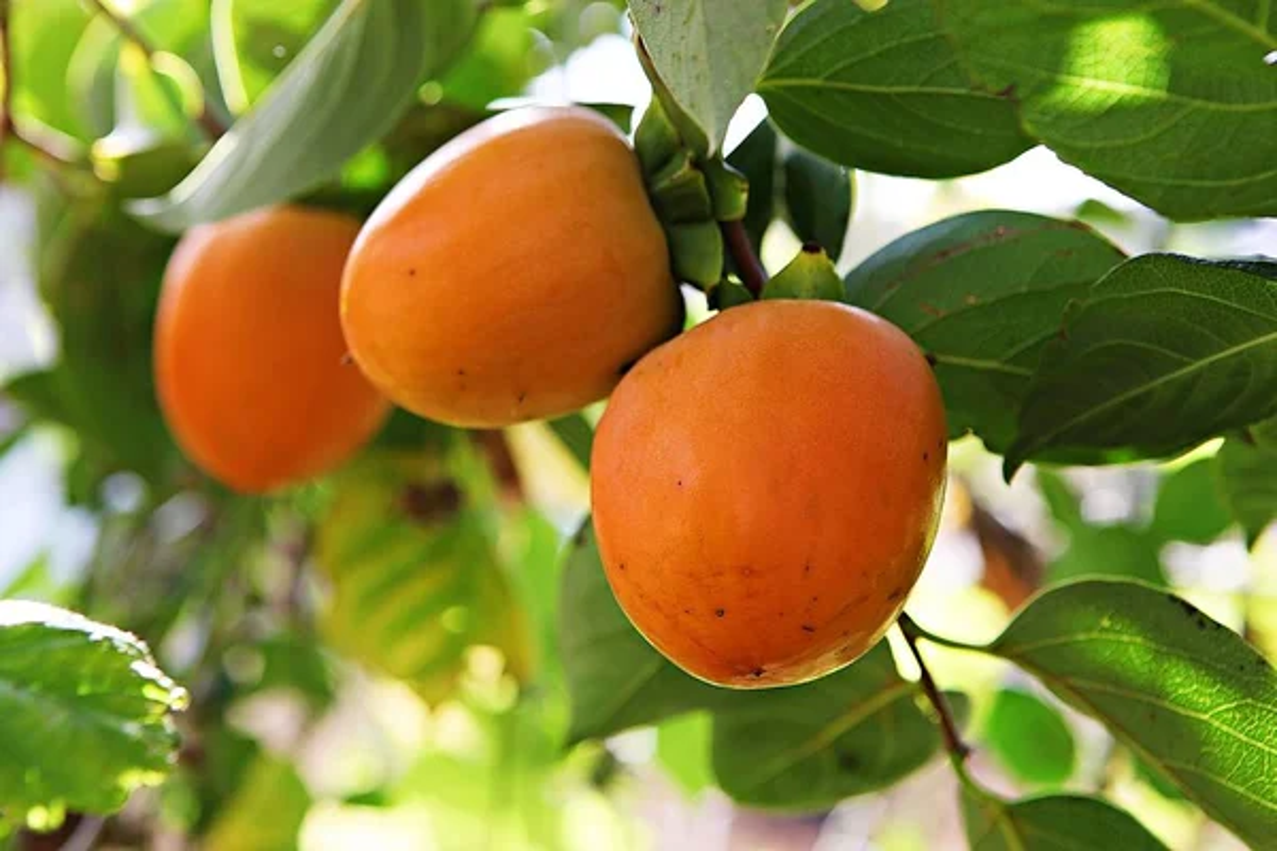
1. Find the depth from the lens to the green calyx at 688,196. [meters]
About 0.436 m.
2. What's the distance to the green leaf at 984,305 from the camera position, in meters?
About 0.444 m from the camera.
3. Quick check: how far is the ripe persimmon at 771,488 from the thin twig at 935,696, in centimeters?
About 10.4 cm apart.
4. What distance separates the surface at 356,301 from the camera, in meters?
It's roughly 0.436 m from the lens.
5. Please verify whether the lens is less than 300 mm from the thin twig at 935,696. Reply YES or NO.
NO
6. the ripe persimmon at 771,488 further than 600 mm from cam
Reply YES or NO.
NO
